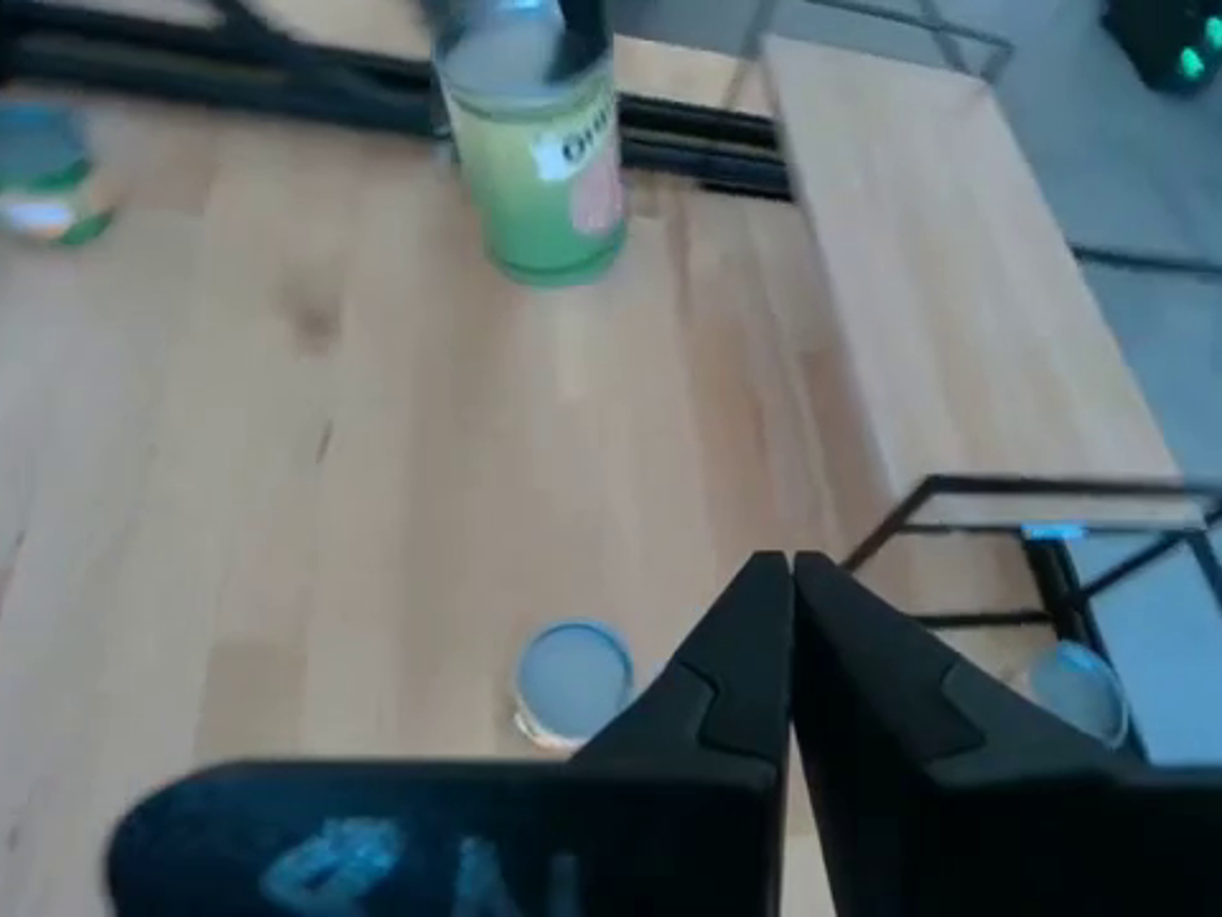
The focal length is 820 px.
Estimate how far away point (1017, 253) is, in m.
0.543
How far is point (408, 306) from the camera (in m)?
0.565
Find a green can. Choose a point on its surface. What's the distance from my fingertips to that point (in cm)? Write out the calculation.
Where the fingertips would meet: pixel (768, 589), depth ~ 10.9 cm
Green can: pixel (528, 77), depth ~ 48.0 cm
Forward = object depth - fingertip depth = 48.0 - 10.9 = 37.1 cm
Right of the fingertips ~ -10.5 cm
Down from the fingertips ~ -23.8 cm
Total distance = sqrt(forward**2 + right**2 + down**2) = sqrt(37.1**2 + (-10.5)**2 + (-23.8)**2) = 45.3 cm
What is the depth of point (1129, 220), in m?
2.633
